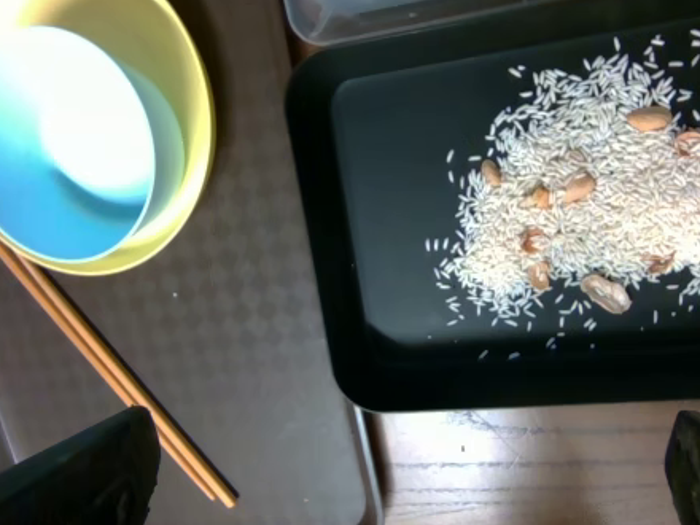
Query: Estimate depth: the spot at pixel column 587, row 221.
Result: 25.7cm
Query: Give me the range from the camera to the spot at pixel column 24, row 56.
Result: 30.0cm
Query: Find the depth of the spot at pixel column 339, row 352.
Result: 28.9cm
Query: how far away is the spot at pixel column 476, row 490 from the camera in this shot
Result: 31.7cm
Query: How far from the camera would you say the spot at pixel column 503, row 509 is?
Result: 31.5cm
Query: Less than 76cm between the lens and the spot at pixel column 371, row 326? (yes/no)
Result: yes
